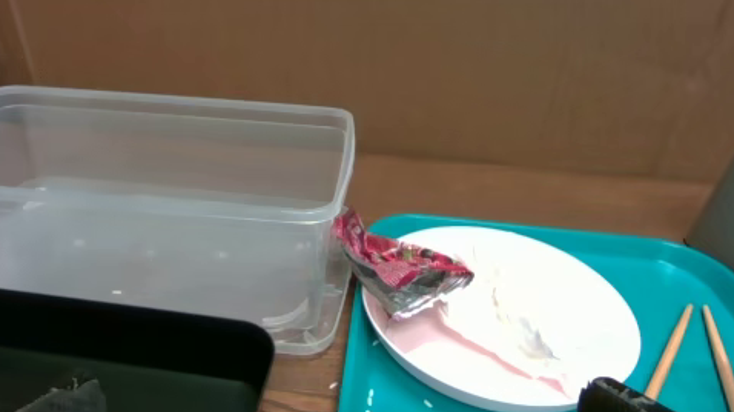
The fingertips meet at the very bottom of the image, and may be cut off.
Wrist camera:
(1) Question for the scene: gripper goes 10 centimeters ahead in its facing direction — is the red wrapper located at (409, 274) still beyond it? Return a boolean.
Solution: true
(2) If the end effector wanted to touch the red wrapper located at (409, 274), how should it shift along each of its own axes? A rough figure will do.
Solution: 4 centimeters to the right, 9 centimeters down and 19 centimeters forward
